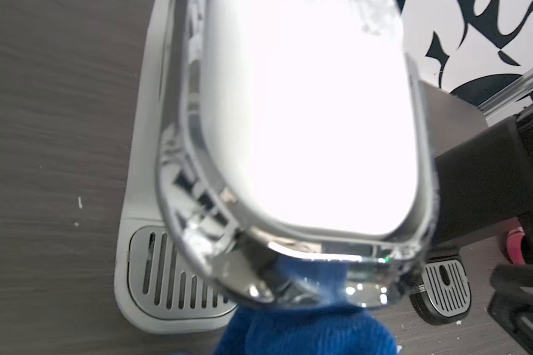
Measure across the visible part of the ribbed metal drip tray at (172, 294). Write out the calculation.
True size: about 8.0 cm
Edge pixels: (130, 244), (199, 318)
Size in pixels = sqrt((199 - 130)^2 + (318 - 244)^2) = 101 px
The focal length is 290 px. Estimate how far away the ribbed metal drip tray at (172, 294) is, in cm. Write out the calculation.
Depth = focal length * true size / size in pixels = 290 * 8.0 / 101 = 23.0 cm
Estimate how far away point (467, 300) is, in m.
0.425
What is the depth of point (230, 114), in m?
0.063
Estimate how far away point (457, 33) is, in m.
0.640
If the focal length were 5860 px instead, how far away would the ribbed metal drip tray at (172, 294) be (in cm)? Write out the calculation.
Depth = focal length * true size / size in pixels = 5860 * 8.0 / 101 = 464.2 cm
